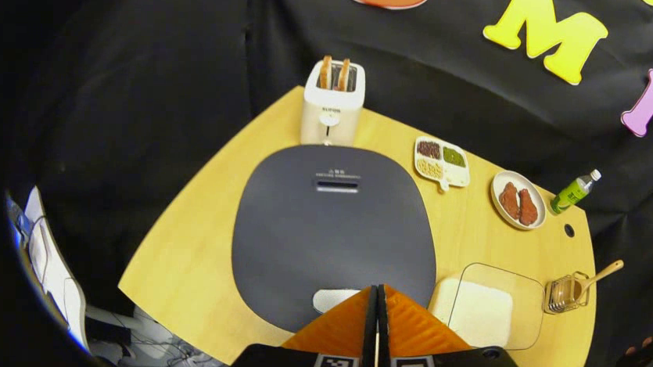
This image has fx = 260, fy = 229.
From the camera's viewpoint, the closer of the spot at (x=477, y=265) and the spot at (x=530, y=210) is the spot at (x=477, y=265).
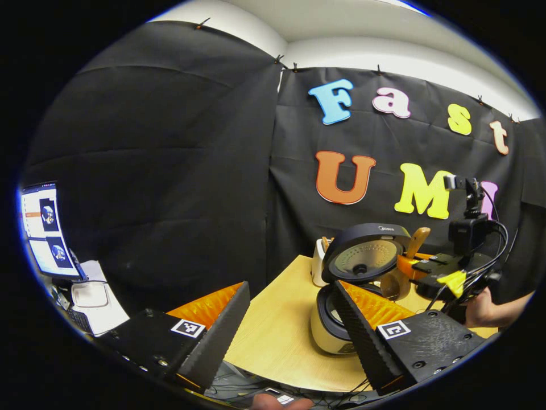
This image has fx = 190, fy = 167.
From the camera's viewpoint, the closer of the spot at (x=160, y=271) and the spot at (x=204, y=321) is the spot at (x=204, y=321).
